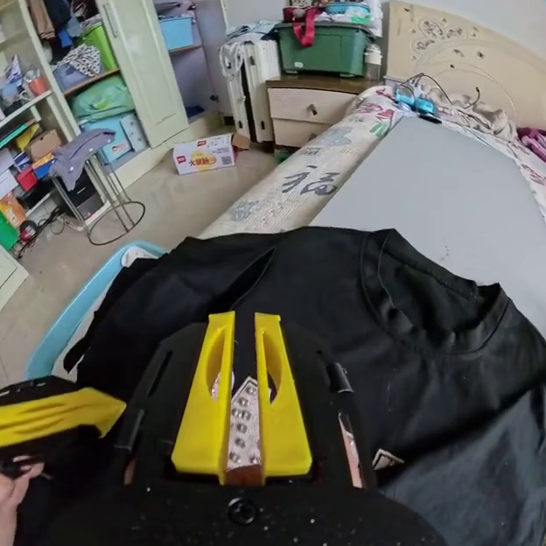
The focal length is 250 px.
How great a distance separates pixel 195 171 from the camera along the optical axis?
1.676 meters

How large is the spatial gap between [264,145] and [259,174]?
1.441ft

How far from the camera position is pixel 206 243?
352 millimetres

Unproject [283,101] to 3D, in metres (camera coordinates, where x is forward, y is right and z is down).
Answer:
(1.306, 0.086, -1.023)

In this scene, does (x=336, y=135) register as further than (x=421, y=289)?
Yes

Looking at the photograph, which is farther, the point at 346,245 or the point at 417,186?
the point at 417,186

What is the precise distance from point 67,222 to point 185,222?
3.634 feet

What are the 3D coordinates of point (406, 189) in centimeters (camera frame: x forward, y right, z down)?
(42.9, 25.2, -16.6)

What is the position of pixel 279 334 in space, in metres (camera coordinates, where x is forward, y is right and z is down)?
(0.100, 0.003, 0.025)

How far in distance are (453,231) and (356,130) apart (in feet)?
1.605

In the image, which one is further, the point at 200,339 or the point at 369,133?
the point at 369,133

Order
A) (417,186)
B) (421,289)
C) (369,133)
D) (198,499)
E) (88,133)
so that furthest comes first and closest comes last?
1. (88,133)
2. (369,133)
3. (417,186)
4. (421,289)
5. (198,499)

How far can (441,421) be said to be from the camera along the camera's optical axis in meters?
0.167

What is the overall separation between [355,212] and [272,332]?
12.90 inches

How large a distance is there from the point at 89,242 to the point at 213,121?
1.702 metres

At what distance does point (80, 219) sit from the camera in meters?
1.271

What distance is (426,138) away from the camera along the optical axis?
65.4cm

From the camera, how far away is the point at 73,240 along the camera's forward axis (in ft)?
4.514

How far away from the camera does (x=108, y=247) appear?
125.2cm

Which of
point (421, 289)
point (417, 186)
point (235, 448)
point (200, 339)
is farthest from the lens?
point (417, 186)

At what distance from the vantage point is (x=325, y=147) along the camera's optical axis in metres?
0.608

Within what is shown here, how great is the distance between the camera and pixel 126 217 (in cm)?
141.5

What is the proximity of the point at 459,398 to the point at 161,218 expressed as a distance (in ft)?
4.944
